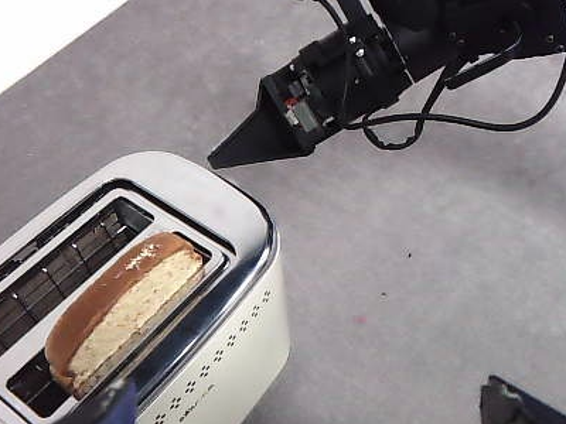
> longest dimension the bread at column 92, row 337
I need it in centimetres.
10.2 centimetres.
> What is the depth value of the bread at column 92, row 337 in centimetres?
33.8 centimetres.
